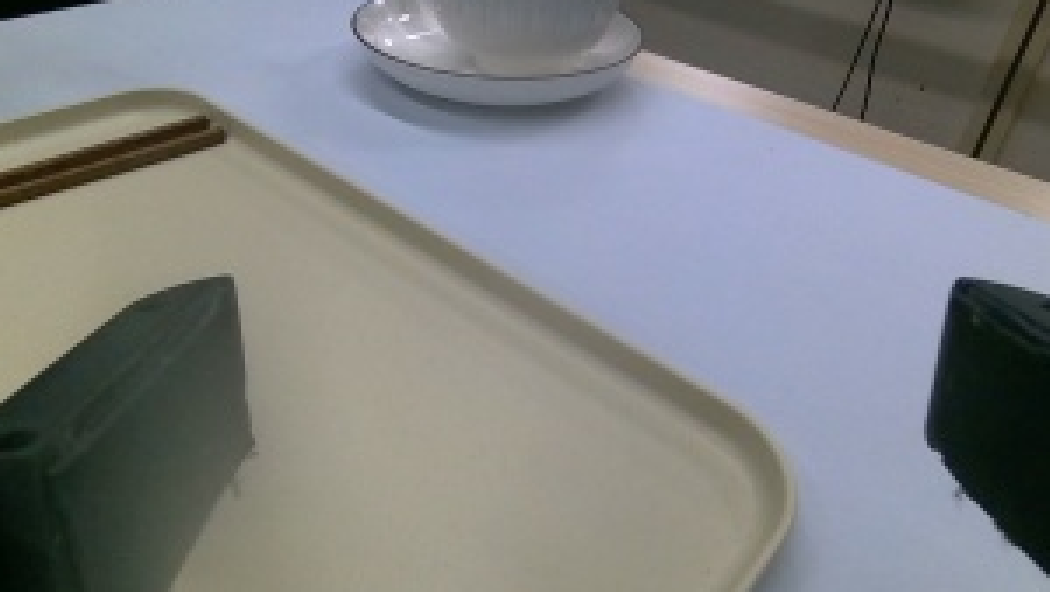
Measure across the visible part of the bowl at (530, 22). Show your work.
Actual size ≈ 10.3 cm
Edge pixels: (432, 5), (617, 5)
Size in the image = 617 - 432 = 185 px
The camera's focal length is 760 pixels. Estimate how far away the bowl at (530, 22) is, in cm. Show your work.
Distance from the camera = focal length × actual size / size in the image = 760 × 10.3 / 185 = 42.3 cm
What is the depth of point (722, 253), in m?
0.33
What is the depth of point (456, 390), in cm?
24.8
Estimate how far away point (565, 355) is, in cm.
26.3
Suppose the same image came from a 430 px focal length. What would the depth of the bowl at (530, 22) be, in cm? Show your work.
Distance from the camera = focal length × actual size / size in the image = 430 × 10.3 / 185 = 23.9 cm
